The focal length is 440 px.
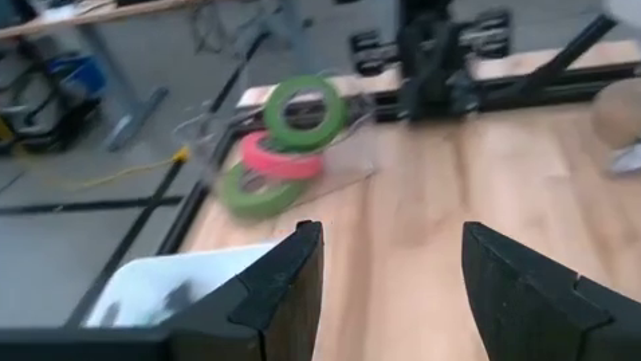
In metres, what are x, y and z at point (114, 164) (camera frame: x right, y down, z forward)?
(-1.169, -0.093, 2.571)

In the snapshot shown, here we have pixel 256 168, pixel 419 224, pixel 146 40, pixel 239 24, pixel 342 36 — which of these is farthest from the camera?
pixel 146 40

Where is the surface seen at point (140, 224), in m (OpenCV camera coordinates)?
(-0.830, 0.204, 2.085)

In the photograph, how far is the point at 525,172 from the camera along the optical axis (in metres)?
0.56

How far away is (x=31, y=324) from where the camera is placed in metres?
1.79

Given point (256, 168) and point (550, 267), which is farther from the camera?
point (256, 168)

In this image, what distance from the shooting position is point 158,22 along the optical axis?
4.45 meters

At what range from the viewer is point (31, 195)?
2526 millimetres

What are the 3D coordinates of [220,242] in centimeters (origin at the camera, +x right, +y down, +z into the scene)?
(-13.6, 8.5, 61.2)

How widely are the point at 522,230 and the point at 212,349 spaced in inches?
20.38

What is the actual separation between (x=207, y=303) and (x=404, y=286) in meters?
0.44

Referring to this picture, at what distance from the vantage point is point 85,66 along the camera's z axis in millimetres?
3341

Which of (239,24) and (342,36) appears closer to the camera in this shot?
(342,36)

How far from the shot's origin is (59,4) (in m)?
2.32

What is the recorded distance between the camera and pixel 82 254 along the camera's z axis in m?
2.03

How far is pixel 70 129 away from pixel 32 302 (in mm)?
1379

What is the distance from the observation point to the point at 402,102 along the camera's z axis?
0.72m

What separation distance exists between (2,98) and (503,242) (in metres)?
3.15

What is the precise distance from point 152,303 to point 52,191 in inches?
93.16

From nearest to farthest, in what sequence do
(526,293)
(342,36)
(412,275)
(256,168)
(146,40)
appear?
(526,293) → (412,275) → (256,168) → (342,36) → (146,40)

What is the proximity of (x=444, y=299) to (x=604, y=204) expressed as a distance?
0.23m

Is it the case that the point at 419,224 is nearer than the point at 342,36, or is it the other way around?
the point at 419,224

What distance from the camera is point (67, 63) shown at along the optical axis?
3500 mm
